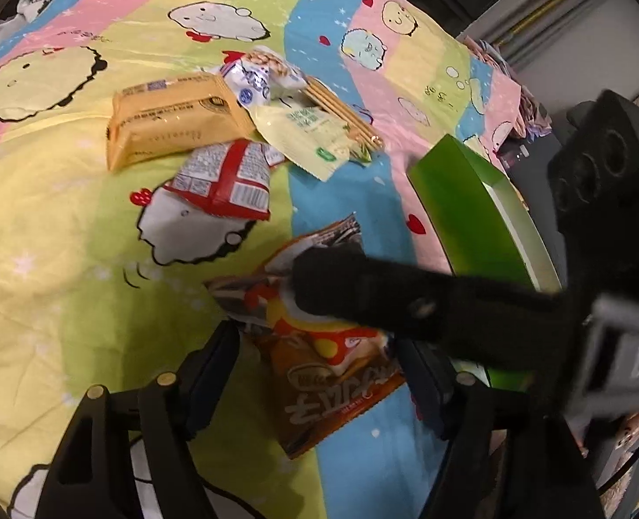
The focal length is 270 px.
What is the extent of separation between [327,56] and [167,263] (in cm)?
43.4

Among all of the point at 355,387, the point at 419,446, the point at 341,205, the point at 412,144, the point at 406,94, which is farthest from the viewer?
the point at 406,94

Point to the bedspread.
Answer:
(56, 277)

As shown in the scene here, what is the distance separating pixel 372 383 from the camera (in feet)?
0.327

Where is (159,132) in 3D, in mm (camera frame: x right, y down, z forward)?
(-89, -70, 119)

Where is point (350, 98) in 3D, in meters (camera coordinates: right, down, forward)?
(0.042, -0.218, 0.317)

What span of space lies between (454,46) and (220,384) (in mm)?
823

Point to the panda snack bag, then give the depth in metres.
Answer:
(333, 391), 0.098 metres

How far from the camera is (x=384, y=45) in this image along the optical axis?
43.6 cm

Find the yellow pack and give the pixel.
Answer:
(166,118)

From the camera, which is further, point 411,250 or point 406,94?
point 406,94

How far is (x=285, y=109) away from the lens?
0.621ft

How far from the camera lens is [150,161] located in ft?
0.445

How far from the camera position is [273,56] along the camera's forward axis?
0.593ft

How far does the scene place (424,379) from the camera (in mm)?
78

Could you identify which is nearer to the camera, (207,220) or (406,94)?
(207,220)

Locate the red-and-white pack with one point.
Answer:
(223, 180)

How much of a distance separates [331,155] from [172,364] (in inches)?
6.29

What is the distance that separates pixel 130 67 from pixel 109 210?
0.164 metres

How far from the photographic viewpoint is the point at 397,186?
267mm

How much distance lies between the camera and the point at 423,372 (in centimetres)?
8.0

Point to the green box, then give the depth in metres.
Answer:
(474,215), 0.224 metres
